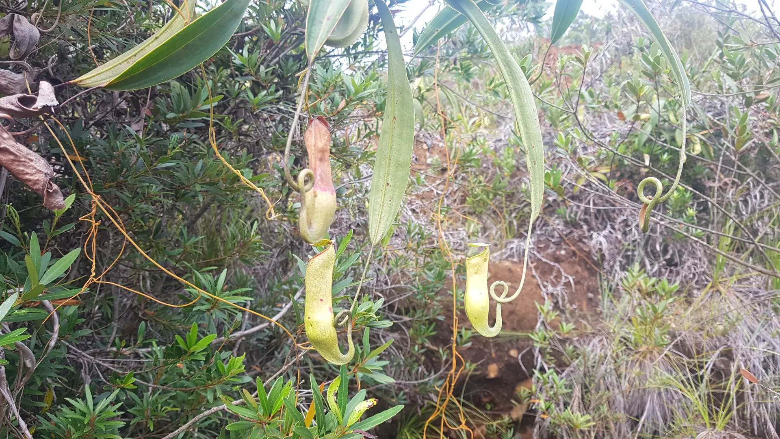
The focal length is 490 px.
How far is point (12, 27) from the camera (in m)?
0.637
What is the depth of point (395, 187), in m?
0.506
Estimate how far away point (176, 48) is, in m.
0.494
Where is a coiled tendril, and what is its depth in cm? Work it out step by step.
Location: (660, 186)
Edges: (640, 225), (683, 108)
Apparent span = sqrt((683 - 640)^2 + (225 - 108)^2) = 125 px
True span ≈ 12.0 cm
Depth = focal length * true span / apparent span = 490 * 12.0 / 125 = 47.0 cm
